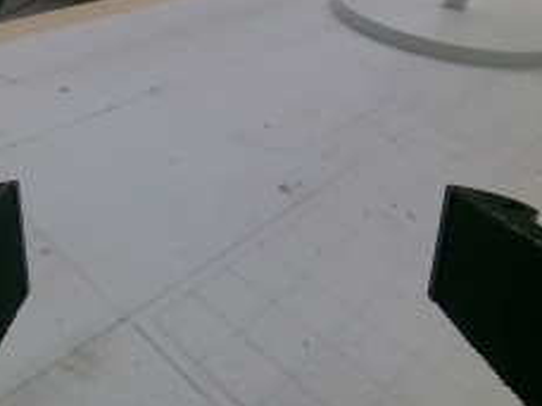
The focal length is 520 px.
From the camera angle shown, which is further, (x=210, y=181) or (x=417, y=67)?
(x=417, y=67)

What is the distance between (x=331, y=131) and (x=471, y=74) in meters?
0.15

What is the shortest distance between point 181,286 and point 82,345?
45 millimetres

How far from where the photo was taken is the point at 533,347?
0.08m

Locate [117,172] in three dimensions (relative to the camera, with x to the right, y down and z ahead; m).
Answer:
(-0.077, -0.015, 0.249)

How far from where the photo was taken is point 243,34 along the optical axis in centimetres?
41.3

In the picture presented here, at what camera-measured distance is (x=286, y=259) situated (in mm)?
220

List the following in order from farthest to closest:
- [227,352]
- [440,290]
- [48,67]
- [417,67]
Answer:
1. [417,67]
2. [48,67]
3. [227,352]
4. [440,290]

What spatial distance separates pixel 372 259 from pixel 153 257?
0.300 feet

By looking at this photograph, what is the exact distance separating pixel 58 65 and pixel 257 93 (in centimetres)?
13.8

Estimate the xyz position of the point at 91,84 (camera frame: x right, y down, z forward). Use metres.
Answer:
(-0.116, -0.077, 0.318)

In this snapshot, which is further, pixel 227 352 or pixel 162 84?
pixel 162 84

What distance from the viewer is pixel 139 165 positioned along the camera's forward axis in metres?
0.26

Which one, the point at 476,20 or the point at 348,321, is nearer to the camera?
the point at 348,321

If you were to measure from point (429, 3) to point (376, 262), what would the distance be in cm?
35.1

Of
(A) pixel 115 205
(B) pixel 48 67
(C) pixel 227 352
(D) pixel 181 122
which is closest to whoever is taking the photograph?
(C) pixel 227 352

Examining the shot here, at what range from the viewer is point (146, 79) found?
1.088 ft

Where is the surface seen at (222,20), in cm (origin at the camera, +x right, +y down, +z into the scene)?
(-4.2, -15.6, 43.5)

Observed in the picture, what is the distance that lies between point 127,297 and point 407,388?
0.333 feet

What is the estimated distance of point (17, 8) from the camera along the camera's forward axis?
209.1cm

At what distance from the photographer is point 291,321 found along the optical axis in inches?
7.68

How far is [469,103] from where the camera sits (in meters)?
0.36

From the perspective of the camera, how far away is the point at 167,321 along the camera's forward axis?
0.607 ft
